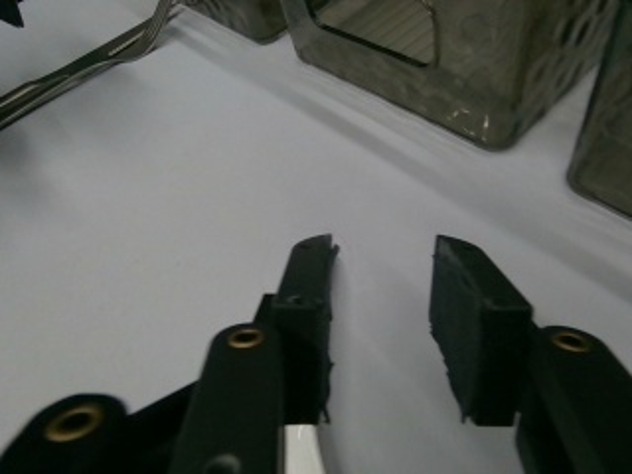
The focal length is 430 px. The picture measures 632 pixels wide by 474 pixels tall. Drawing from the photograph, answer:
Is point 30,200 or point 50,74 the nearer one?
point 30,200

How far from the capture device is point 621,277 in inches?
5.53

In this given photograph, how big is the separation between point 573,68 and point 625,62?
0.072 meters

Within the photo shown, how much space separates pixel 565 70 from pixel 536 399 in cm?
16.5

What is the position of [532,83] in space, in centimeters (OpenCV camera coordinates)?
(8.6, -6.0, 16.4)

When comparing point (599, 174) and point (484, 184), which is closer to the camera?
point (599, 174)

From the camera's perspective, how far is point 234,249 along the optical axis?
0.193m

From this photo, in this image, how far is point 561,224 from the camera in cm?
15.7

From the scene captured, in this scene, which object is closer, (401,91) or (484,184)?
(484,184)

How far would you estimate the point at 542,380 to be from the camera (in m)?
0.062

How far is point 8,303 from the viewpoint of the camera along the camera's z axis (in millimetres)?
211

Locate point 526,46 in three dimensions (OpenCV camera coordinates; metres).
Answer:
(0.075, -0.068, 0.148)

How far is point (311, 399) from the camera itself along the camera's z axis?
0.074m

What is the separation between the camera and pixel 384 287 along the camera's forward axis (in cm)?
16.3

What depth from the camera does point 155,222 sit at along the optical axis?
0.710ft

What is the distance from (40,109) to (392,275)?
0.945 ft

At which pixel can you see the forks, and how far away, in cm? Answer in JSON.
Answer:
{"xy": [48, 79], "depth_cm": 32.4}

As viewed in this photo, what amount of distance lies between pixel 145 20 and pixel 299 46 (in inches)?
6.52
